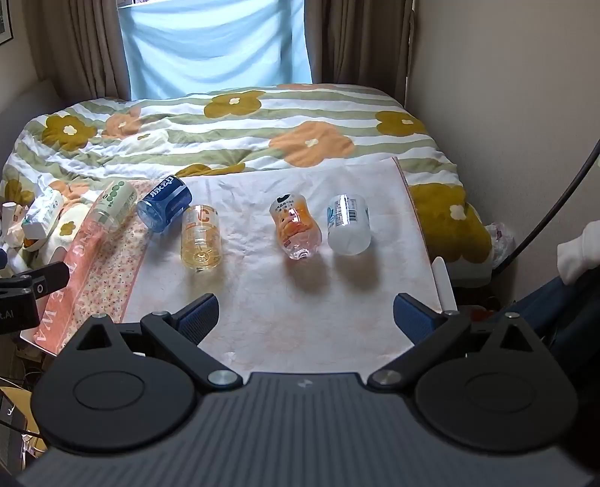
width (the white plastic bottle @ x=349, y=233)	6 cm.
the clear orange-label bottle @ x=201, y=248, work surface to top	6 cm.
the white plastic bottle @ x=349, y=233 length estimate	9 cm.
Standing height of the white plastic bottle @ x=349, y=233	6 cm.
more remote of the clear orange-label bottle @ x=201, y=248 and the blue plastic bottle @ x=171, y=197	The blue plastic bottle.
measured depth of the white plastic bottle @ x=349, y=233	37 cm.
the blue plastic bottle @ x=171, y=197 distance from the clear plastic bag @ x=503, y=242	89 cm.
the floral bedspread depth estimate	96 cm.
